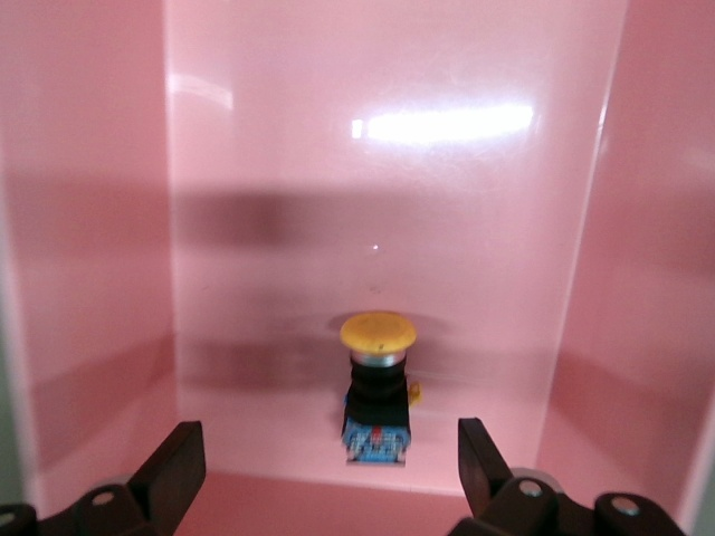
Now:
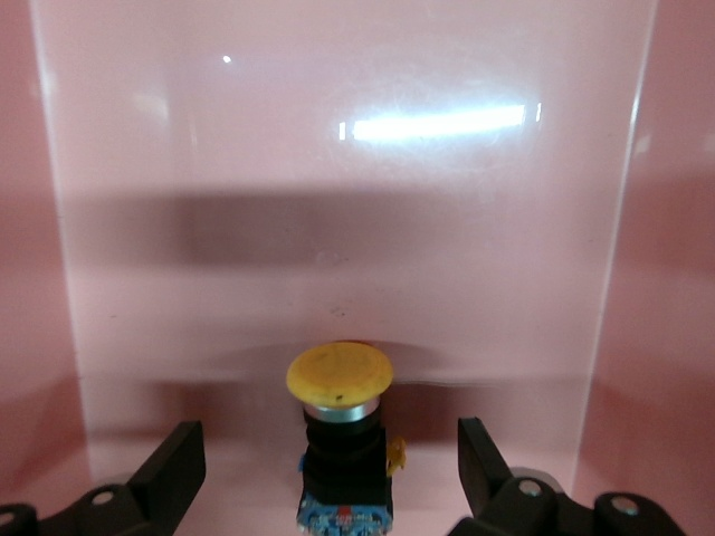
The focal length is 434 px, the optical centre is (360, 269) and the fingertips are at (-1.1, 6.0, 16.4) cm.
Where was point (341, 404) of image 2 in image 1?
[381, 352]
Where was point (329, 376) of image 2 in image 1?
[372, 333]
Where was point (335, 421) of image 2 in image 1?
[373, 366]
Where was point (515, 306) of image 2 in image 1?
[505, 290]
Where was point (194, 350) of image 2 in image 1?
[266, 315]
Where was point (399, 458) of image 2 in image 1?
[416, 397]
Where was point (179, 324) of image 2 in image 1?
[255, 295]
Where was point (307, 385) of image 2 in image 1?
[358, 338]
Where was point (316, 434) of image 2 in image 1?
[358, 374]
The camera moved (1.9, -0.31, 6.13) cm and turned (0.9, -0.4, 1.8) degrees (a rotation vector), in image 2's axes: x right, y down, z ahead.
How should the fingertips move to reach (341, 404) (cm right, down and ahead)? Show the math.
Match in image 1: (381, 352)
Lens distortion: small
With the camera's turn undone = (381, 352) rotated by (-0.9, 0.4, -1.8) degrees = (387, 358)
Parallax in x = 387 - 341 = 46 px
Pixels from centre = 387 - 360 = 27 px
Depth = (focal length * move right - pixels from centre * move ahead) / parallax = (434 * 1.9 - 27 * 6.13) / 46 = (824.6 - 165.51) / 46 = 659.09 / 46 = 14.3 cm
Right of the camera = (x - centre x) * depth / focal length = (341 - 360) * 14.3 / 434 = -0.6 cm
Down from the camera = (y - centre y) * depth / focal length = (404 - 269) * 14.3 / 434 = 4.4 cm
Offset = (right, down, depth) - fingertips = (-0.6, 4.4, 14.3) - (-1.1, 6.0, 16.4) = (0.5, -1.6, -2.1) cm
Between the fingers? maybe
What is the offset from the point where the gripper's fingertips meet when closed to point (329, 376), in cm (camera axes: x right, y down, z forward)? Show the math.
Match in image 1: (372, 333)
Lens distortion: small
With the camera's turn undone = (372, 333) rotated by (-0.9, 0.4, -1.8) degrees = (377, 340)
Parallax in x = 377 - 329 = 48 px
Pixels from centre = 377 - 360 = 17 px
Depth = (focal length * move right - pixels from centre * move ahead) / parallax = (434 * 1.9 - 17 * 6.13) / 48 = (824.6 - 104.21) / 48 = 720.39 / 48 = 15.0 cm
Right of the camera = (x - centre x) * depth / focal length = (329 - 360) * 15.0 / 434 = -1.1 cm
Down from the camera = (y - centre y) * depth / focal length = (376 - 269) * 15.0 / 434 = 3.7 cm
Offset = (right, down, depth) - fingertips = (-1.1, 3.7, 15.0) - (-1.1, 6.0, 16.4) = (0.0, -2.3, -1.4) cm
Between the fingers? no
